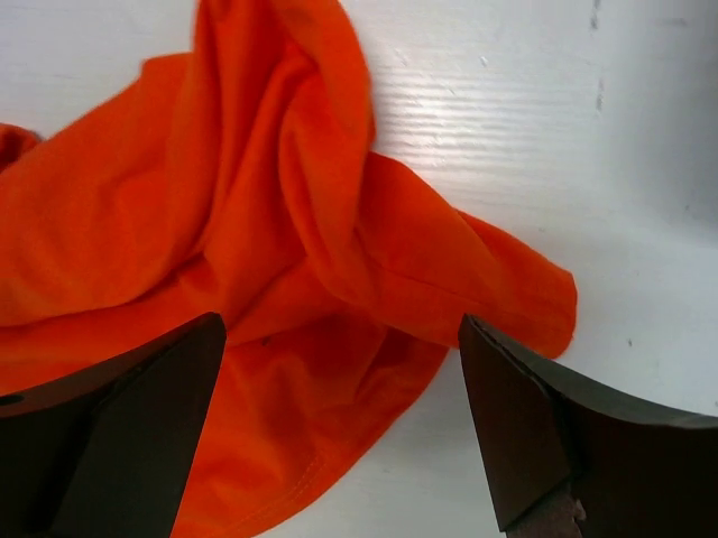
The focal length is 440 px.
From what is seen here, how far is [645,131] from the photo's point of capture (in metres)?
0.189

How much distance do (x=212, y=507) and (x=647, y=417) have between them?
0.238m

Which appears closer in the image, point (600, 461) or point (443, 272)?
point (600, 461)

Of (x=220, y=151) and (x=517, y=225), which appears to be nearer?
(x=220, y=151)

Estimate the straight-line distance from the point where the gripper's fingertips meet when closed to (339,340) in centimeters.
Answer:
6.7

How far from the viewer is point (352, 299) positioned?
19.3 cm

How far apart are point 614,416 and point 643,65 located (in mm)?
181

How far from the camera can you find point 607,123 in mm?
190

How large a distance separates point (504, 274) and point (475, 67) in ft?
0.302

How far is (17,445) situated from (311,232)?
13.5cm

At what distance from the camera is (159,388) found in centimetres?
10.3

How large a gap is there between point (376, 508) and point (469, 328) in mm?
153

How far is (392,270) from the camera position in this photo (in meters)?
0.188

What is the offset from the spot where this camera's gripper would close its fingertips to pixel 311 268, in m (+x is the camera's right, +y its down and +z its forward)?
(-0.015, -0.020, 0.051)

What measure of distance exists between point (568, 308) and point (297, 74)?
0.155 metres

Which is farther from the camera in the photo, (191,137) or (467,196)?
(467,196)

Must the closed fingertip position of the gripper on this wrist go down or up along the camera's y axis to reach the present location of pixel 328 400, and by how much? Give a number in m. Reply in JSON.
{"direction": "down", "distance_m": 0.045}

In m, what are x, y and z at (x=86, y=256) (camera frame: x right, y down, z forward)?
(-0.131, -0.009, 0.209)

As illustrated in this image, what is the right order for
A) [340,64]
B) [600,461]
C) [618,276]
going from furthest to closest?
1. [618,276]
2. [340,64]
3. [600,461]

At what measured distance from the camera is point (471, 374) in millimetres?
137

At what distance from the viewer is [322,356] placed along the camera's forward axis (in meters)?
0.213

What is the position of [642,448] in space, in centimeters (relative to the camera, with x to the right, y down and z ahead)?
(3.6, 2.2, 5.5)

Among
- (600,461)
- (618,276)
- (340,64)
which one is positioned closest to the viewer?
(600,461)

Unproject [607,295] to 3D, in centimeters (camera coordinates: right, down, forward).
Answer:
(11.6, 0.9, 20.4)

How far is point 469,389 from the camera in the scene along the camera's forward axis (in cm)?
13.9

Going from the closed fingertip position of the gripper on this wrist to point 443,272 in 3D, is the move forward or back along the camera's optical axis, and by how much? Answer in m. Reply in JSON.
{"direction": "forward", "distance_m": 0.037}

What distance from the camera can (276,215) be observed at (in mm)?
188
